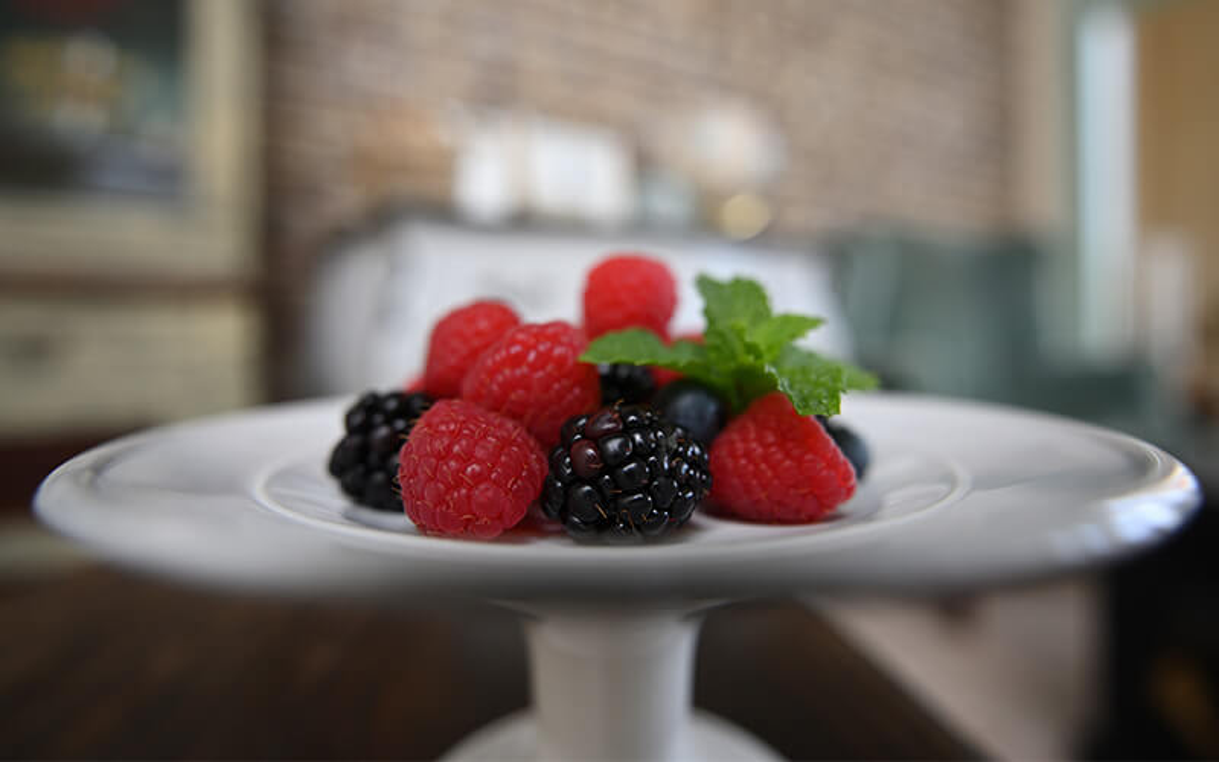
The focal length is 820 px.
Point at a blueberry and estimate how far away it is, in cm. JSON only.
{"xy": [692, 409], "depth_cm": 14.3}
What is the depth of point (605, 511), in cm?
11.8
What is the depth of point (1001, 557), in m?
0.083
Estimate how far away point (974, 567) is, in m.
0.082
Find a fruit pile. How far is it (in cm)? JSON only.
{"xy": [608, 415], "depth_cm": 12.6}
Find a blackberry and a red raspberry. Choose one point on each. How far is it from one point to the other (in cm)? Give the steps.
Blackberry: at (623, 474), depth ~ 11.7 cm
Red raspberry: at (468, 471), depth ~ 11.6 cm
Difference in the image plane ~ 2.2 cm
Depth difference = 11.7 - 11.6 = 0.1 cm
Straight-line distance = sqrt(difference in the image plane**2 + depth difference**2) = sqrt(2.2**2 + 0.1**2) = 2.2 cm
